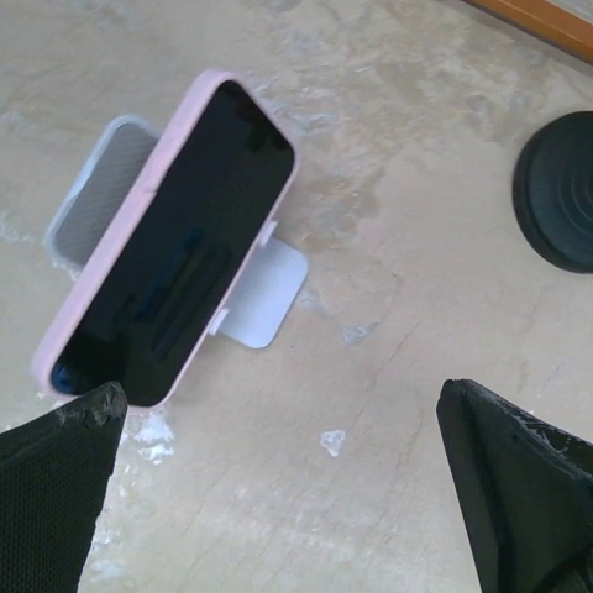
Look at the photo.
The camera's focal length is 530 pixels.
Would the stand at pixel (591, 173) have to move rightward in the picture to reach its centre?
No.
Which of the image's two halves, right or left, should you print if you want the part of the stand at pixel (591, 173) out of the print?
Left.
